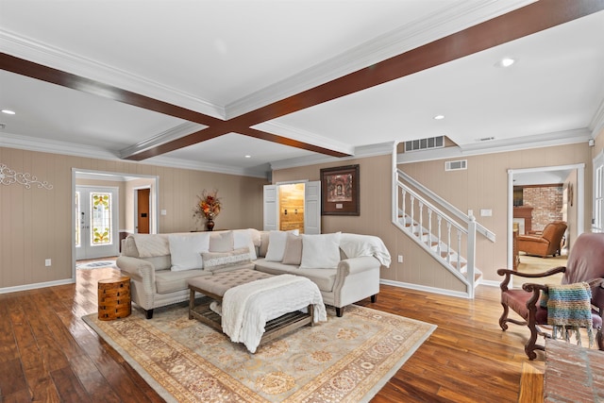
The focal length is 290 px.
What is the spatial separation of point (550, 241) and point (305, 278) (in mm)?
7392

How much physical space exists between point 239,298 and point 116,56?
227 cm

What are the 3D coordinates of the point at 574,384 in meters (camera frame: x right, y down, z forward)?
(0.96, 0.65, 1.01)

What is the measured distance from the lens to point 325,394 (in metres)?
2.00

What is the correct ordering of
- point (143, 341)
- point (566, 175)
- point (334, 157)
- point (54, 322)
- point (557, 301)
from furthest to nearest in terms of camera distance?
point (566, 175) → point (334, 157) → point (54, 322) → point (143, 341) → point (557, 301)

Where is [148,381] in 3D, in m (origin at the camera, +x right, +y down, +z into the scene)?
(-1.15, 1.35, 2.15)

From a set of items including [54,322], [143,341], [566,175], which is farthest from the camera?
[566,175]

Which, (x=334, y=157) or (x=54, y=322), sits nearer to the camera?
(x=54, y=322)

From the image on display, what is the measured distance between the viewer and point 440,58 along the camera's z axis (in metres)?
2.00

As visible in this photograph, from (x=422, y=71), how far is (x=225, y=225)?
617 cm

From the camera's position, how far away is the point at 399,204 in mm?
5758

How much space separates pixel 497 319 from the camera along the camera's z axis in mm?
3400

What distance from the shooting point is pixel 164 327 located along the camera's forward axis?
10.3 ft

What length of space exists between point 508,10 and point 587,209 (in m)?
4.09

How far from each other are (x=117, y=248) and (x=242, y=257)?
18.9 feet

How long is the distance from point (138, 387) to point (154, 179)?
5003 millimetres

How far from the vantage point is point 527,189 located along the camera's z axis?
966 cm

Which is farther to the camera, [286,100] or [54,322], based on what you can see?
[54,322]

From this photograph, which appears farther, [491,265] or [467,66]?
[491,265]

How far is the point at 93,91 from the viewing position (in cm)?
260

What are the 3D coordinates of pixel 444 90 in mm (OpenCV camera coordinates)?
(1383, -1084, 2801)

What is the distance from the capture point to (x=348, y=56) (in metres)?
2.23

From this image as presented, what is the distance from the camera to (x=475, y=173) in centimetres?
516
